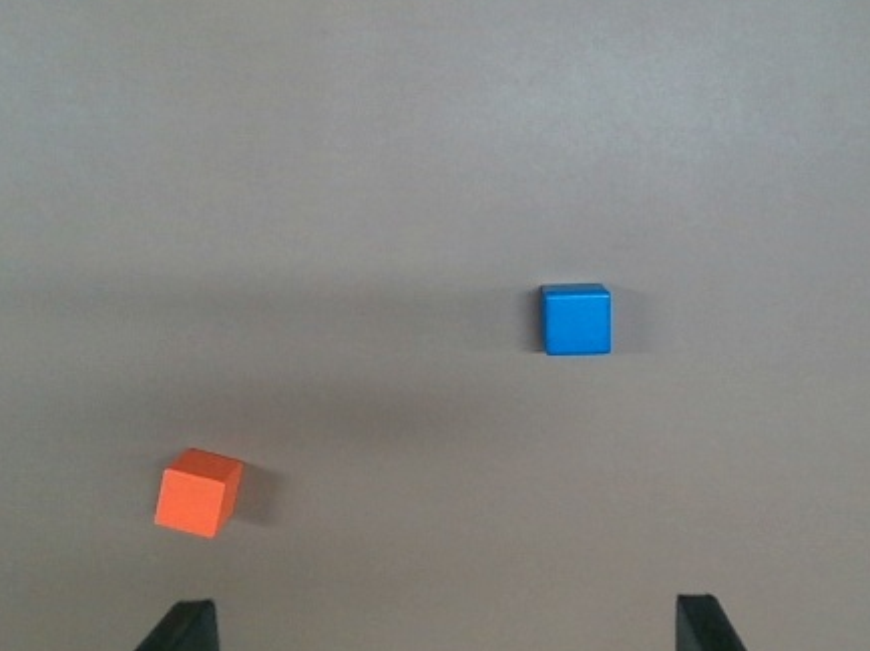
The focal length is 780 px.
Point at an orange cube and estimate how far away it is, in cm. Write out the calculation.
Location: (201, 483)
Edge pixels: (189, 530), (208, 452)
Size in pixels = √((208 - 189)² + (530 - 452)²) = 80 px
True size ≈ 6.5 cm
Depth = focal length × true size / size in pixels = 780 × 6.5 / 80 = 63.4 cm
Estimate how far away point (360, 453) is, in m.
0.663
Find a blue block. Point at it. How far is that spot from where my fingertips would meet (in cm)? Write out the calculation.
Where the fingertips would meet: pixel (447, 609), depth ≈ 16.4 cm
Blue block: pixel (577, 308), depth ≈ 59.1 cm
Ahead = object depth - fingertip depth = 59.1 - 16.4 = 42.7 cm
Right of the fingertips ≈ 7.0 cm
Down from the fingertips ≈ -7.4 cm
Total distance = √(ahead² + right² + down²) = √(42.7² + 7.0² + (-7.4)²) = 43.9 cm
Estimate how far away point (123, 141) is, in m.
0.614
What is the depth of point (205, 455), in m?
0.655
